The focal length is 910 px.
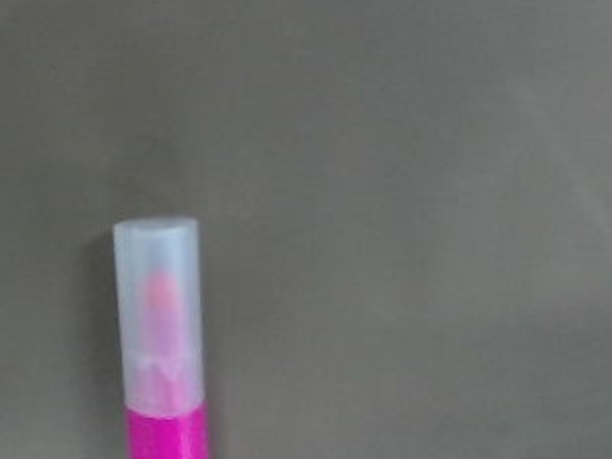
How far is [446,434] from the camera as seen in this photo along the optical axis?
0.624ft

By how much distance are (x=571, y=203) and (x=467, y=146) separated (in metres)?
0.02

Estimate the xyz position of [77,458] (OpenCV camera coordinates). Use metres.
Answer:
(-0.047, 0.047, 0.184)

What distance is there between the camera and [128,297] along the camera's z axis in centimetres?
17.0

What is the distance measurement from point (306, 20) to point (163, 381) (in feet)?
0.24

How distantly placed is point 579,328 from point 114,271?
0.09 metres

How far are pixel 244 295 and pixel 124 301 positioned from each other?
2.4 centimetres

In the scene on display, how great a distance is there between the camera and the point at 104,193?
174 mm

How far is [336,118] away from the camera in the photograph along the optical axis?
0.17 metres

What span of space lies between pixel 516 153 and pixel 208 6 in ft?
0.21

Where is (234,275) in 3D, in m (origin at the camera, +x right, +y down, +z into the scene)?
(-0.014, 0.009, 0.179)

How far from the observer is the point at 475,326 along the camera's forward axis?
0.19 m

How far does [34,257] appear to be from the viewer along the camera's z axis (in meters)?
0.17

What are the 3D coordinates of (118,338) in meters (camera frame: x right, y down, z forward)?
(-0.038, 0.022, 0.180)

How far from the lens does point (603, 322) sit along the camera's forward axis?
188mm

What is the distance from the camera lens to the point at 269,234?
179 millimetres

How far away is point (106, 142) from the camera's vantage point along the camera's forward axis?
172mm

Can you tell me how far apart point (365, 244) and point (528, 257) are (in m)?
0.03
